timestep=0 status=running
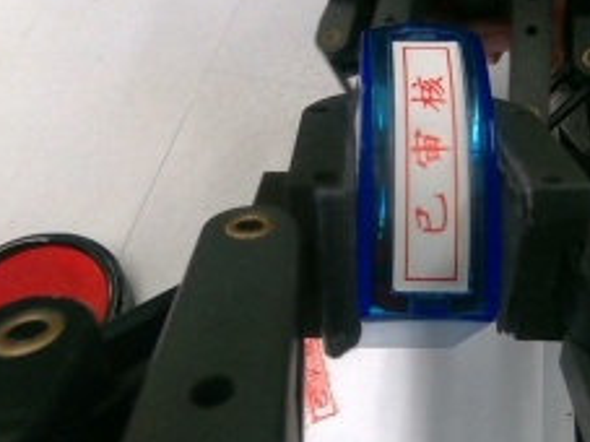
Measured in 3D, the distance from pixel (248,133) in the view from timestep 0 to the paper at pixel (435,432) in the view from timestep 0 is 17 centimeters.
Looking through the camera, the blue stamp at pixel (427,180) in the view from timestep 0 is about 10 centimeters away.
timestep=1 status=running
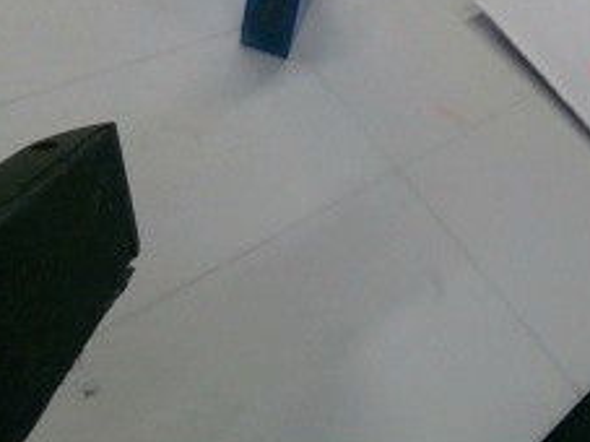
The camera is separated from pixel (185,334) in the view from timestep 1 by 18 centimeters.
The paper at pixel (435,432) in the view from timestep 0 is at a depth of 21 centimeters.
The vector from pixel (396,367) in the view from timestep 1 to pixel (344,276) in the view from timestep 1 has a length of 3 centimeters.
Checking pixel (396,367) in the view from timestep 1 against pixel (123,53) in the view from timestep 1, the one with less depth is pixel (396,367) in the view from timestep 1.
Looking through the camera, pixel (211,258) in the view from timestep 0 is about 8 centimeters away.
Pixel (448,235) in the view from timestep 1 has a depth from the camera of 21 centimeters.
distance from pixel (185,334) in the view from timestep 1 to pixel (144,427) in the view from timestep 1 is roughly 3 centimeters
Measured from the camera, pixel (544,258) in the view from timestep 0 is 8 centimeters away.
